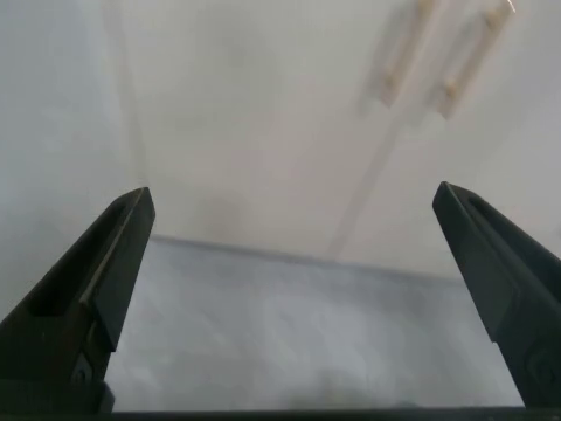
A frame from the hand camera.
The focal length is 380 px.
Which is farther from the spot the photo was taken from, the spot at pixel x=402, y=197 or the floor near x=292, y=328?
The floor near x=292, y=328
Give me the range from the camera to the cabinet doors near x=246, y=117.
55.7 cm
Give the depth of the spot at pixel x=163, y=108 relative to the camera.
55.3 cm
